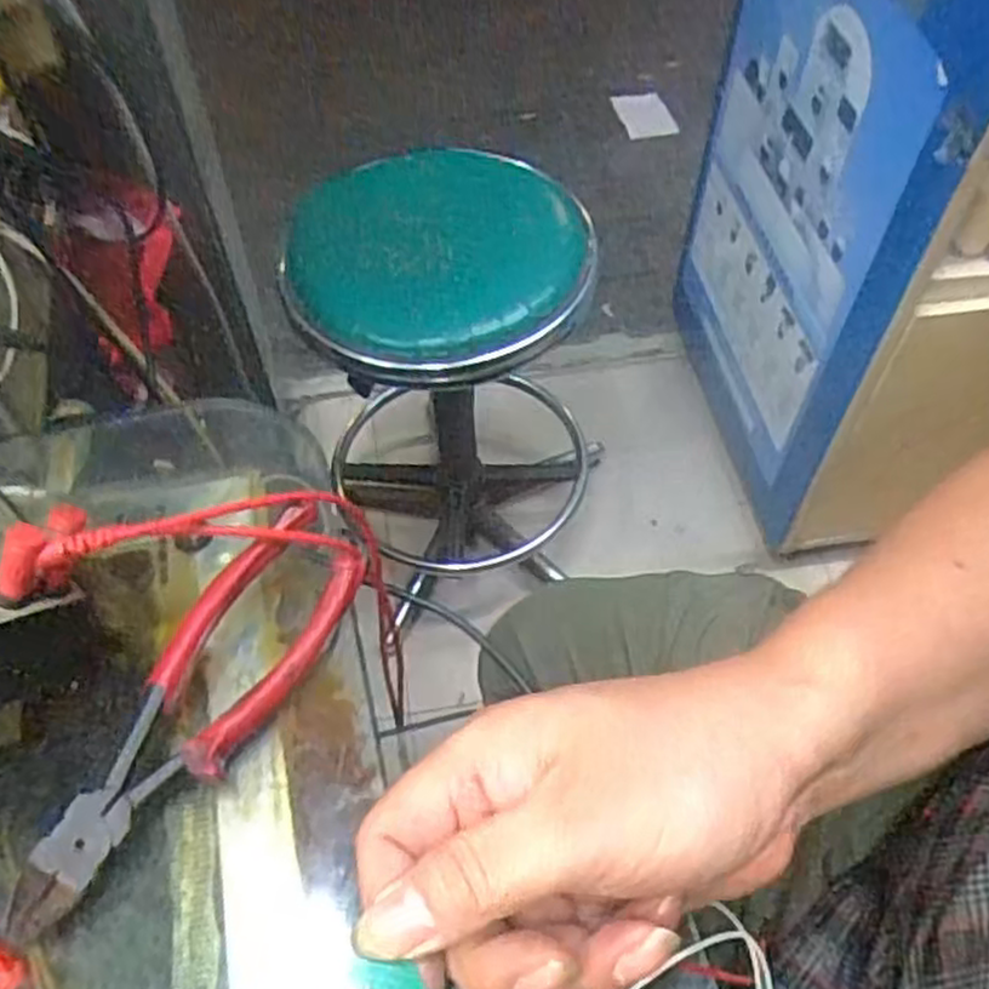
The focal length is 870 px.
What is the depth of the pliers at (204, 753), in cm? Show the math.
Opposite edges: (52, 511), (49, 928)
Real size parallel to the image plane ≈ 14.0 cm
Size in pixels = sqrt((52 - 49)^2 + (928 - 511)^2) = 417 px
Distance = focal length * real size / size in pixels = 870 * 14.0 / 417 = 29.2 cm
